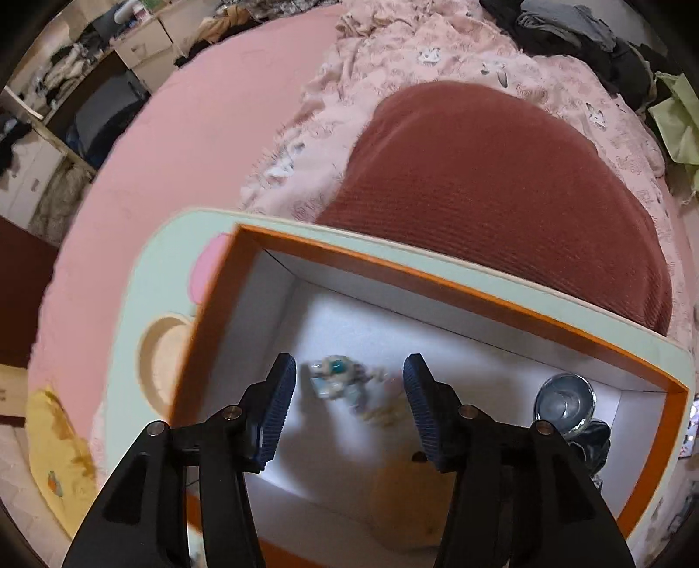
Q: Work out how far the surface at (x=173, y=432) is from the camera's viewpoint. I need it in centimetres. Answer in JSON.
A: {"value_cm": 6.6}
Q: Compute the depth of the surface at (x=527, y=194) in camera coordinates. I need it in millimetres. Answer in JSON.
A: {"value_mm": 118}
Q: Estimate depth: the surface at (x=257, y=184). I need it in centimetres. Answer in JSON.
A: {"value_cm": 28.1}
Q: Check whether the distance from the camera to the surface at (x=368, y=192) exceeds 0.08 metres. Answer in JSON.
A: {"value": true}
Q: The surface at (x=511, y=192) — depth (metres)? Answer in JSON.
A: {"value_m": 0.121}
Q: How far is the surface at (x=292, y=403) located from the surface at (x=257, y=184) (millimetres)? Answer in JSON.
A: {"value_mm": 247}
